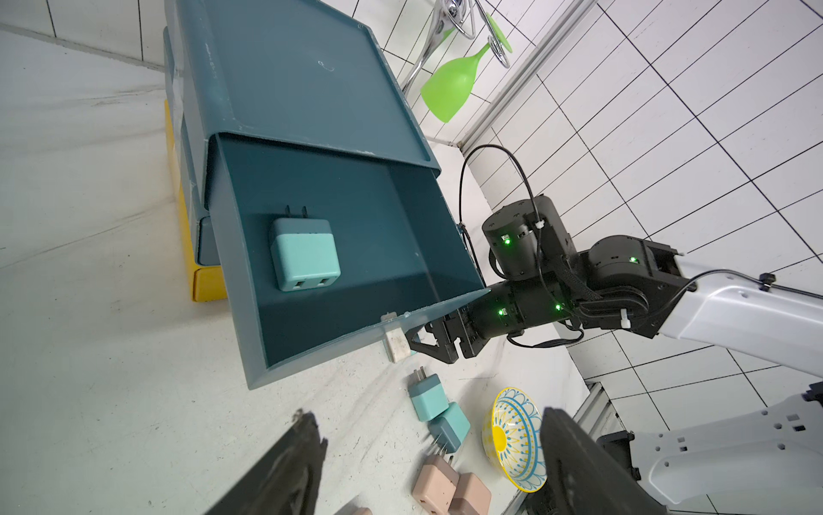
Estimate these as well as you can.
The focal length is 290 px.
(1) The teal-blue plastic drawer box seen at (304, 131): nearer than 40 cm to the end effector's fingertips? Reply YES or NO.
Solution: YES
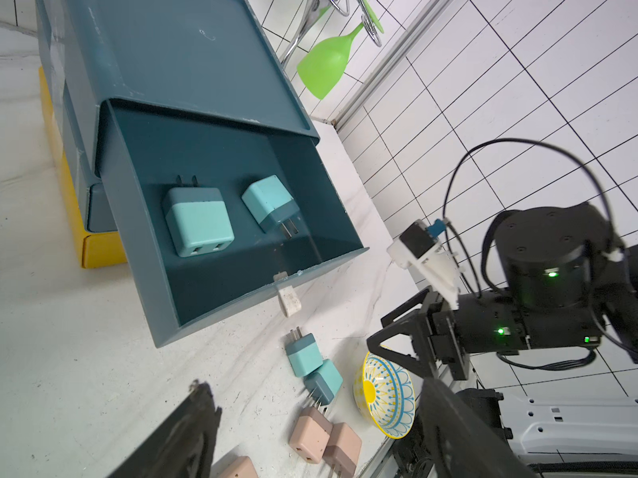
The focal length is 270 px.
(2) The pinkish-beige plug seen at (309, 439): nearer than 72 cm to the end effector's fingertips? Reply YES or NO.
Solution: YES
